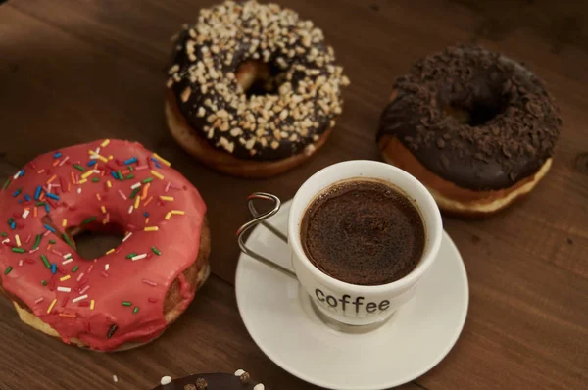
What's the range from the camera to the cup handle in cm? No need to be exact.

50 cm

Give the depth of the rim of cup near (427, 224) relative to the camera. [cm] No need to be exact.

46 cm

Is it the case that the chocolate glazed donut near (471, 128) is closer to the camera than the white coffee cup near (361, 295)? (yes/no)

no

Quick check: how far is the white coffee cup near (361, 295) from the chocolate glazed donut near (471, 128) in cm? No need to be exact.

14 cm

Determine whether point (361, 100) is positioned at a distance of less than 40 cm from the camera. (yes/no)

no

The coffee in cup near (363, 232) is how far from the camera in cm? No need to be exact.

46 cm

